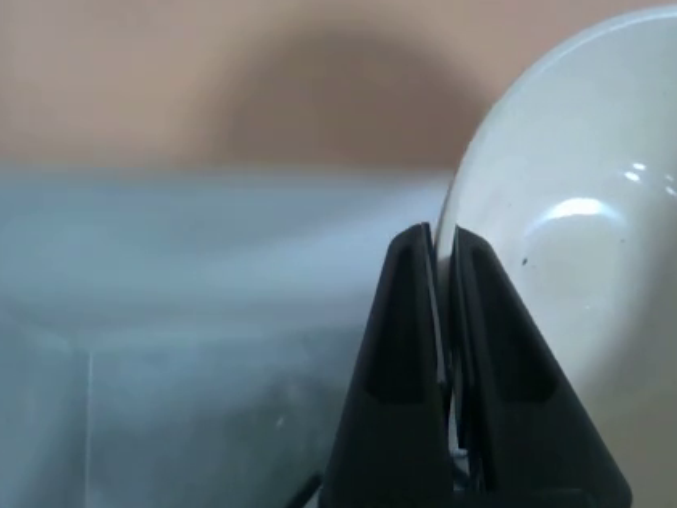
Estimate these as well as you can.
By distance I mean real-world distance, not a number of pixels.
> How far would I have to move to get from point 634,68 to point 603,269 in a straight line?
about 66 mm
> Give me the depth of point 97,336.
about 641 mm
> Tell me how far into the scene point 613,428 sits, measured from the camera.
about 159 mm
